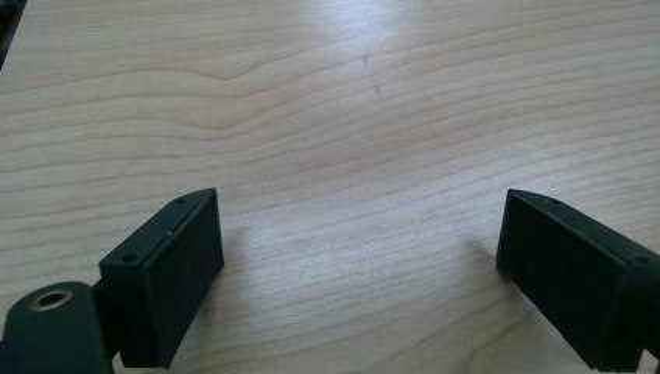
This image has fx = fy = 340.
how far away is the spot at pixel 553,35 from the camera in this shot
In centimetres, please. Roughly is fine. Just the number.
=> 15
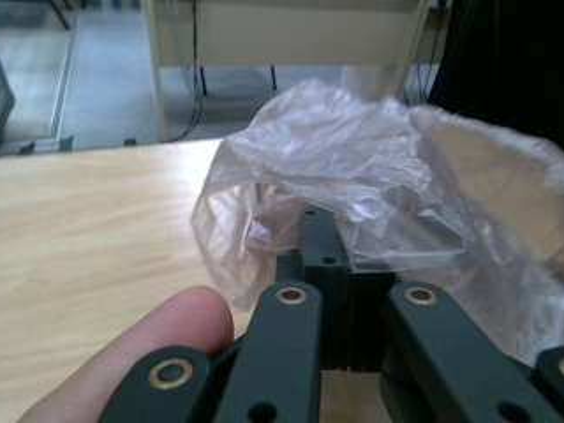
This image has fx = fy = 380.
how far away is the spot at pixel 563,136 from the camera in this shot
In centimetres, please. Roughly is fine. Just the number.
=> 106
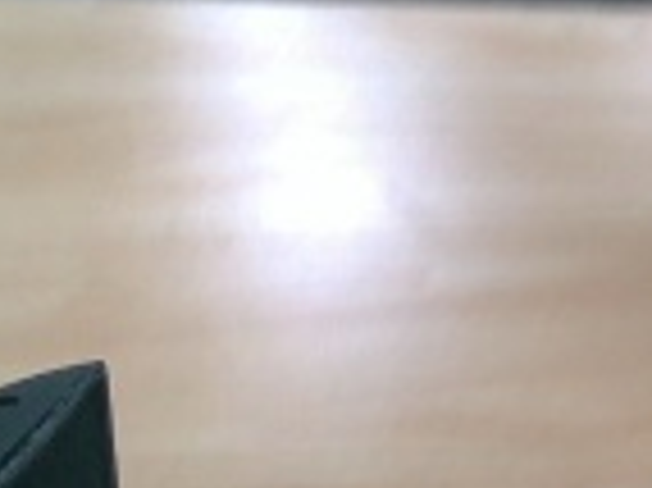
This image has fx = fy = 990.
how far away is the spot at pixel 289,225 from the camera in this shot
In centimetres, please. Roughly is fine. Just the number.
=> 33
